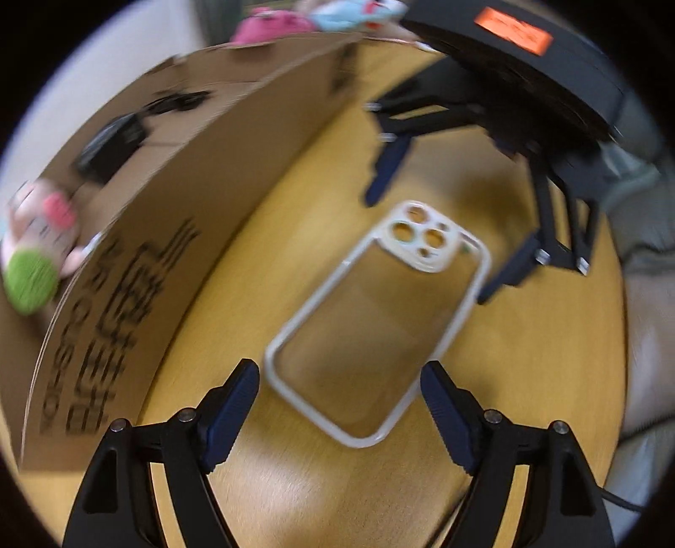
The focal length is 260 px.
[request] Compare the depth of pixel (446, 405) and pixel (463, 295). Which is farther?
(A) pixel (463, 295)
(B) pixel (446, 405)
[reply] A
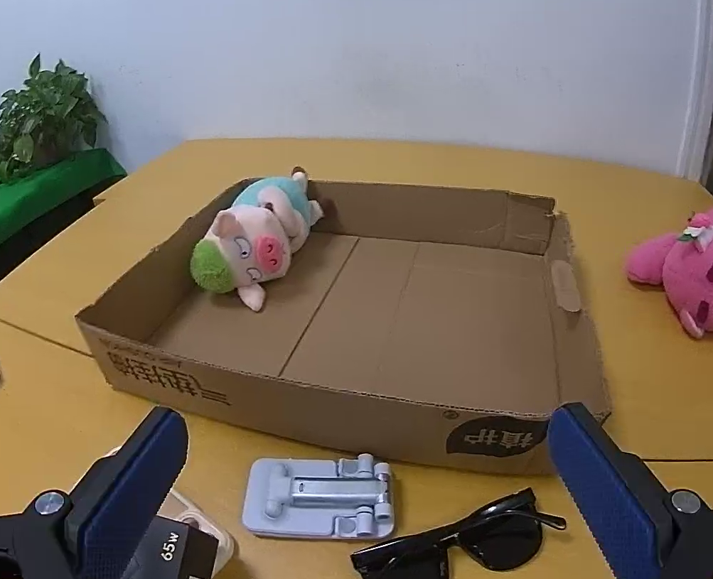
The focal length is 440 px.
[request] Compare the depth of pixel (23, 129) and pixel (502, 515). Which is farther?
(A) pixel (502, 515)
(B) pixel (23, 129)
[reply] B
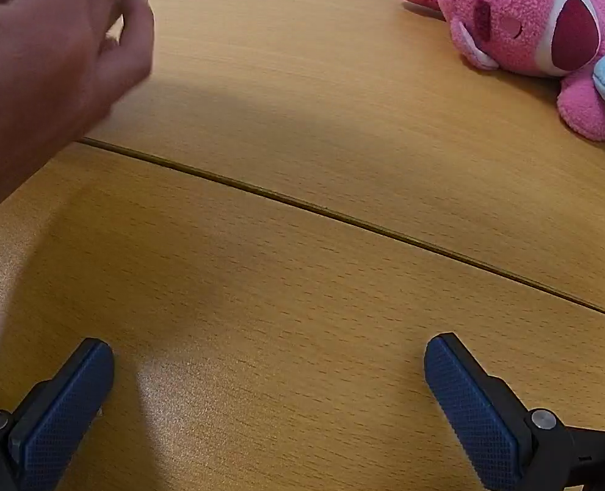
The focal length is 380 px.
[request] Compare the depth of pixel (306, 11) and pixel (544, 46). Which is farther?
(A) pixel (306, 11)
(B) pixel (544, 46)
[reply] A
